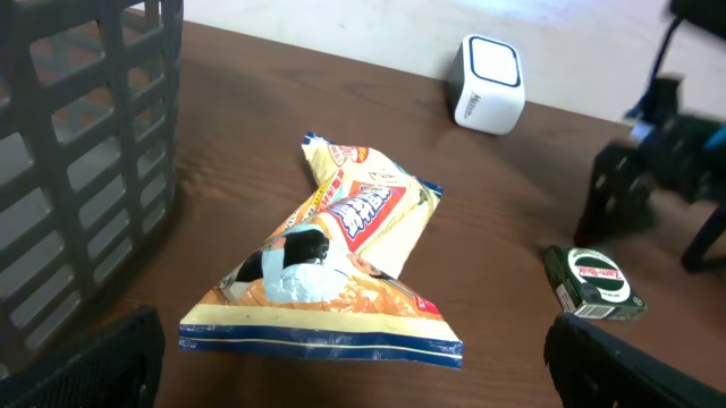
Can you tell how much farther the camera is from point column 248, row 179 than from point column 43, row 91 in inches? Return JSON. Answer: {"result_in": 8.5}
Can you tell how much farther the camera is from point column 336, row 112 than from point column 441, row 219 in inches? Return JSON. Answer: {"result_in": 3.5}
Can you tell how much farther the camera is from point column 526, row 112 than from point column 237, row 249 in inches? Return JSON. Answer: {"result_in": 12.5}
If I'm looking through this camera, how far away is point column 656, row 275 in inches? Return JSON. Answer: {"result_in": 14.8}
